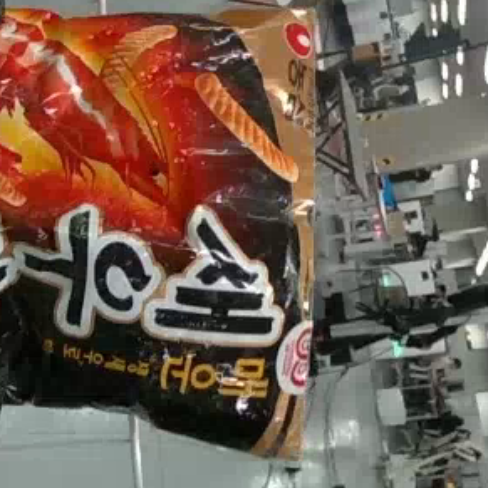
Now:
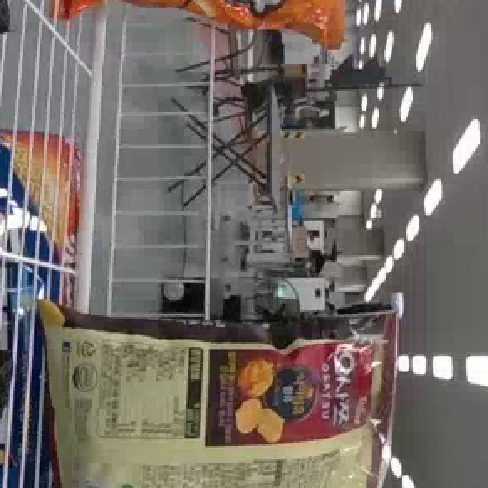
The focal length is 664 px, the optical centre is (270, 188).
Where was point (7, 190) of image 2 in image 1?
out of view
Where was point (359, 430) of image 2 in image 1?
out of view
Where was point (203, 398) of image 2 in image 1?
out of view
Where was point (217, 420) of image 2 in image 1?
out of view
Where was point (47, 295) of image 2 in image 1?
out of view
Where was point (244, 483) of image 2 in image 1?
out of view
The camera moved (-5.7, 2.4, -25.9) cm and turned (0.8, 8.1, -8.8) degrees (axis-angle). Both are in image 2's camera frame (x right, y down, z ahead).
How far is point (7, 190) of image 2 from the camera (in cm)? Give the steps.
In image 1: out of view, so can't triangulate
Depth by eye ≈ 46.8 cm
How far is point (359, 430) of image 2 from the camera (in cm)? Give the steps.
In image 1: out of view, so can't triangulate
Depth by eye ≈ 45.6 cm
